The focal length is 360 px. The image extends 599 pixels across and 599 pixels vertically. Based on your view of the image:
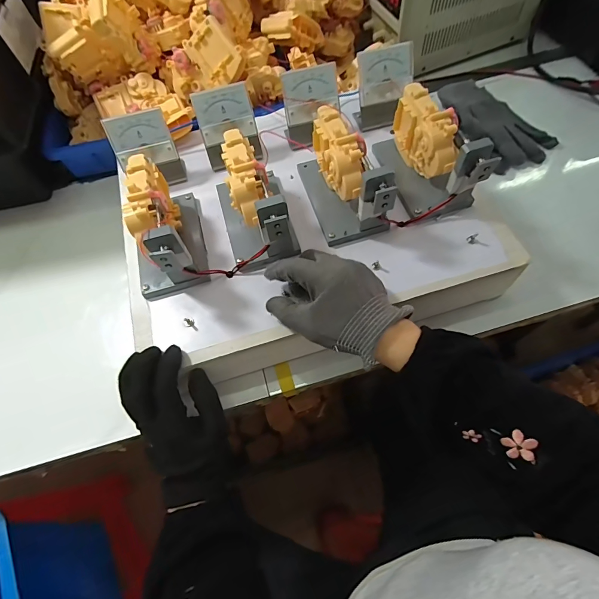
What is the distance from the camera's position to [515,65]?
0.603 m

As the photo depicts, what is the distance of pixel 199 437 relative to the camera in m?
0.332

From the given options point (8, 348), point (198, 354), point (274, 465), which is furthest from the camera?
point (274, 465)

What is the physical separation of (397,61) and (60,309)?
648 mm

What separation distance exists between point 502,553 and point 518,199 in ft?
1.424

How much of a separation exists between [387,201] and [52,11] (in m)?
0.507

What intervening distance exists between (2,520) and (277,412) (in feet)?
2.307

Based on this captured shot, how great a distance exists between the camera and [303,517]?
1.013m

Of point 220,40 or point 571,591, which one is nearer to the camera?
point 571,591

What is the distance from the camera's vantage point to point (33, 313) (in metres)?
0.619

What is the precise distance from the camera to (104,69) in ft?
1.590

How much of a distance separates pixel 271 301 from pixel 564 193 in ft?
1.807

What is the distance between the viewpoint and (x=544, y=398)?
0.971 ft

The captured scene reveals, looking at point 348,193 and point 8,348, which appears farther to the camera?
point 8,348

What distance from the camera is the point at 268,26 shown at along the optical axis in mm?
512

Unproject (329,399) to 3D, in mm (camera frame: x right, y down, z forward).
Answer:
(87, 293, 1063)

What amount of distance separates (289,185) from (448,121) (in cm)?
17.9

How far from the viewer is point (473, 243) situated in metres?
0.375

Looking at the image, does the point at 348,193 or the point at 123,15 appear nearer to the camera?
the point at 348,193

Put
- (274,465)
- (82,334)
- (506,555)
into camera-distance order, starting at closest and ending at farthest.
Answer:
(506,555) < (82,334) < (274,465)

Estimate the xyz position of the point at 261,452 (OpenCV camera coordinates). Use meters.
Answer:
(-0.109, 0.440, 1.044)

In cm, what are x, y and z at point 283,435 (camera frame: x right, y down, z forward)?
(-4.6, 39.2, 104.7)

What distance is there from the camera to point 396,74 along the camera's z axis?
425mm
